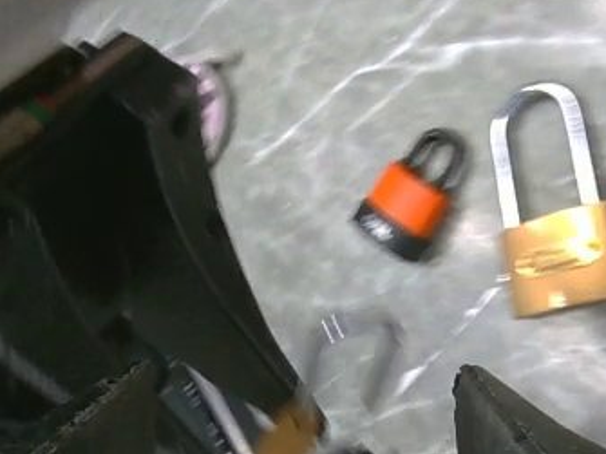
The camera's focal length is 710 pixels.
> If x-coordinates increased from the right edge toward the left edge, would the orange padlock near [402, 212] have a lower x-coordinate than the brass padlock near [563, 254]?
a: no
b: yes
a
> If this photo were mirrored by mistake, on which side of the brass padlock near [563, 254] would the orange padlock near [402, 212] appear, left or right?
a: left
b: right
b
